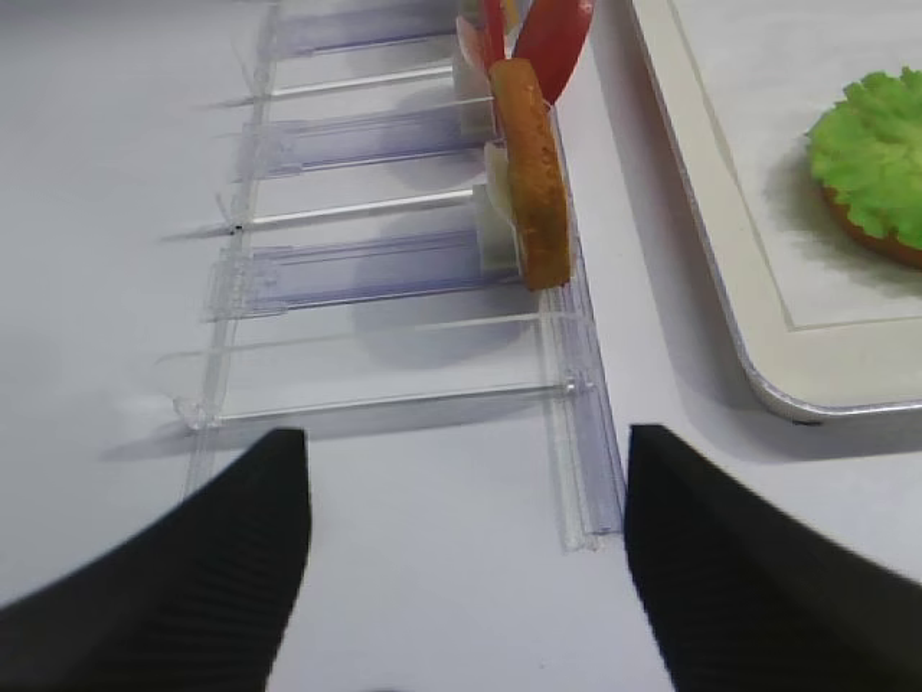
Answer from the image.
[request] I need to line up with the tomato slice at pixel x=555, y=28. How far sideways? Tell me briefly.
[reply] About 4.8 centimeters right.
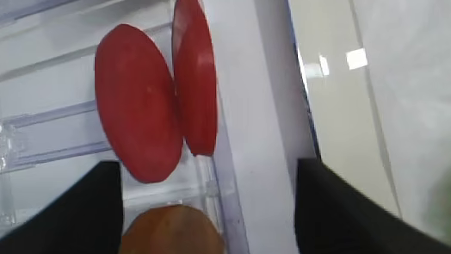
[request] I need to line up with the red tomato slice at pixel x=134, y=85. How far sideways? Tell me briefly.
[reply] About 3.6 centimeters left.
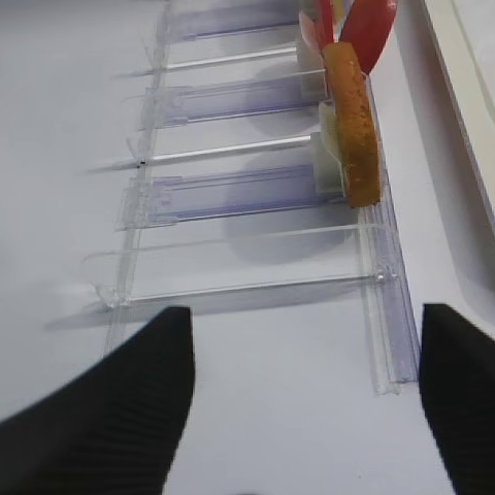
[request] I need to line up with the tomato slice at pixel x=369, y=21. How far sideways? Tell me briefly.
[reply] About 4.8 centimeters right.
